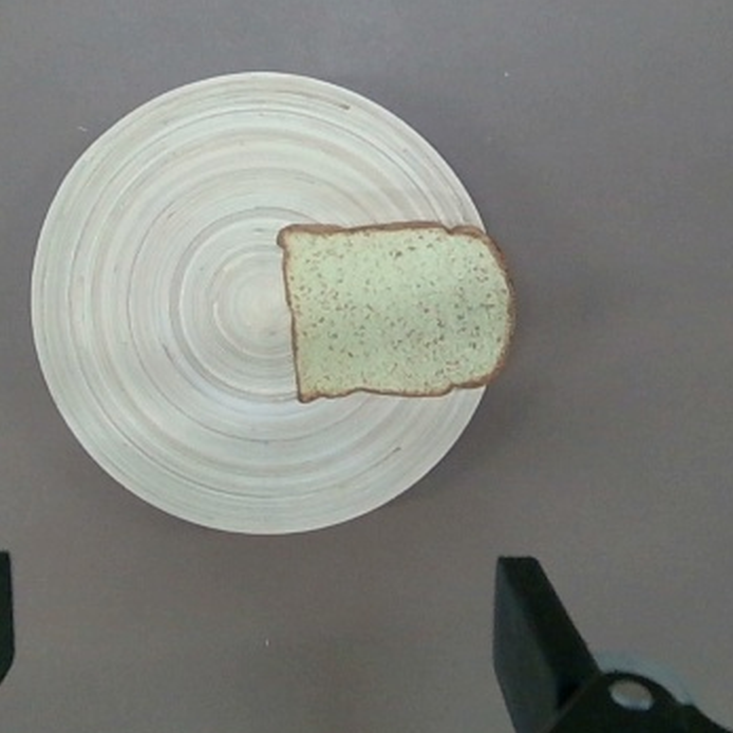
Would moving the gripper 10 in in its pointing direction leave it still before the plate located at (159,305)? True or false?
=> True.
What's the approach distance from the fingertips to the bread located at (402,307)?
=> Approx. 34.4 cm.
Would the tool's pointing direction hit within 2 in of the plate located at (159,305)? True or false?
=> False.
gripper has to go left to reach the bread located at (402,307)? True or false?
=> False.
